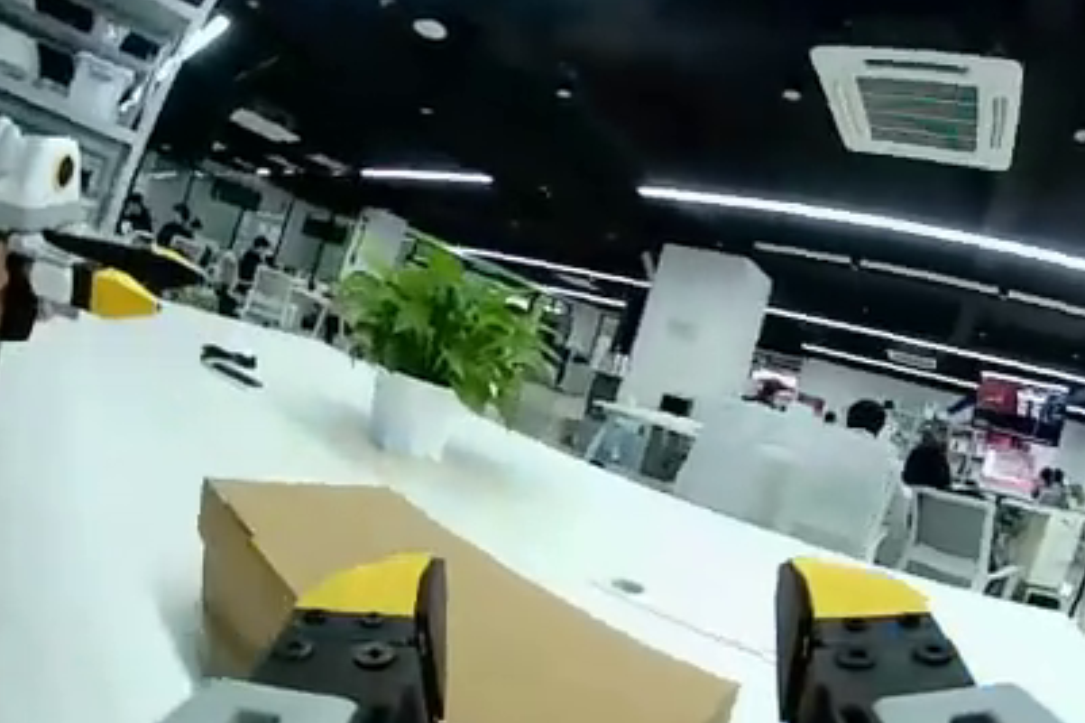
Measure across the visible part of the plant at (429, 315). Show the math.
Actual size ≈ 36.0 cm
Endpoints: (348, 273), (536, 370)
Size in the image = √((536 - 348)² + (370 - 273)²) = 212 px
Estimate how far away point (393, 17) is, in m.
3.13
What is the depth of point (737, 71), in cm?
279.1
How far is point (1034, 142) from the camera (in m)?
2.18
